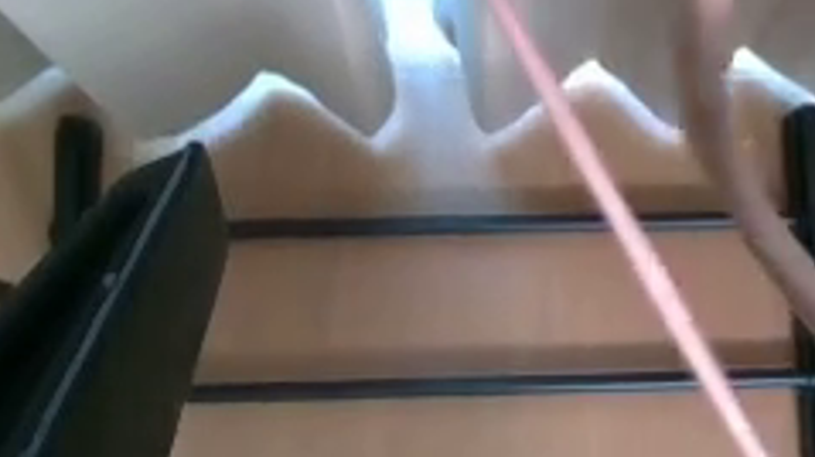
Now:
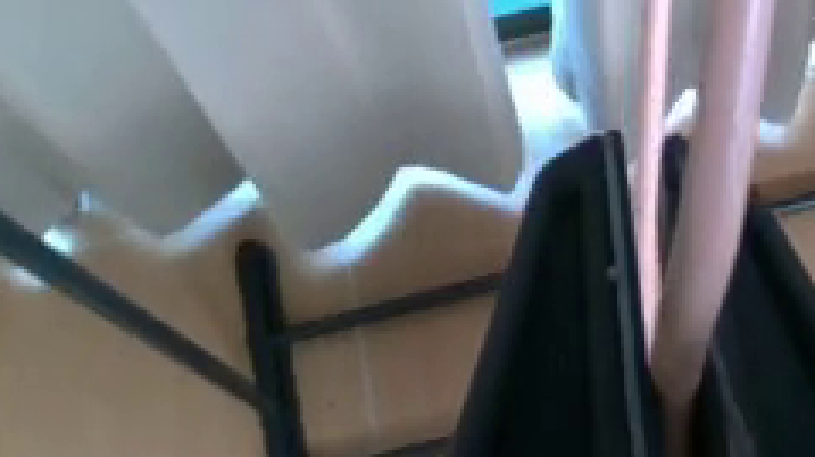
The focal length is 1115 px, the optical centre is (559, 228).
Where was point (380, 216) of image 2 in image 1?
[230, 117]
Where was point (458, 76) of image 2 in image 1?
[328, 21]
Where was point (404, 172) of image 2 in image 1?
[262, 75]
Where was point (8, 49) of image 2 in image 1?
out of view
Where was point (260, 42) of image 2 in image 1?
out of view
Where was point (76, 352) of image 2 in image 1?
out of view
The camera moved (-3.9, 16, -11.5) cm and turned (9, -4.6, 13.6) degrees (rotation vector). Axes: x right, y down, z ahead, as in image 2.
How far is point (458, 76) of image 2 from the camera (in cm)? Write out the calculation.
Same point in image 1: (328, 21)
Lens distortion: small
With the camera's turn undone = (328, 21) rotated by (-9, 4.6, -13.6) degrees = (401, 246)
Disparity in y = 246 - 76 = 170 px
Pixels from centre = 246 - 228 = 18 px
Depth = (focal length × move down - pixels from centre × move ahead) / disparity = (1115 × 16 - 18 × (-11.5)) / 170 = (17840 - (-207)) / 170 = 18047 / 170 = 106.2 cm
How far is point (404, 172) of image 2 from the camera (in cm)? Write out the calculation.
Same point in image 1: (262, 75)
Lens distortion: small
With the camera's turn undone = (262, 75) rotated by (-9, 4.6, -13.6) degrees = (350, 313)
Disparity in y = 313 - 172 = 141 px
Pixels from centre = 313 - 228 = 85 px
Depth = (focal length × move down - pixels from centre × move ahead) / disparity = (1115 × 16 - 85 × (-11.5)) / 141 = (17840 - (-977.5)) / 141 = 18817.5 / 141 = 133.5 cm
